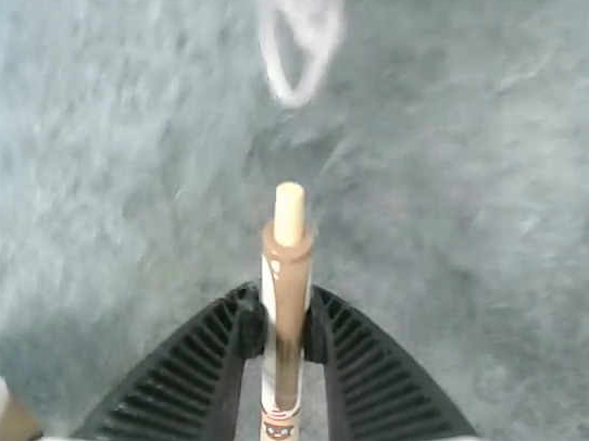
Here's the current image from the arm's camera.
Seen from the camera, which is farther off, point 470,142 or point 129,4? point 129,4
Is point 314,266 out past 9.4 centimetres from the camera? Yes
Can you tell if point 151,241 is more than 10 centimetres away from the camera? Yes
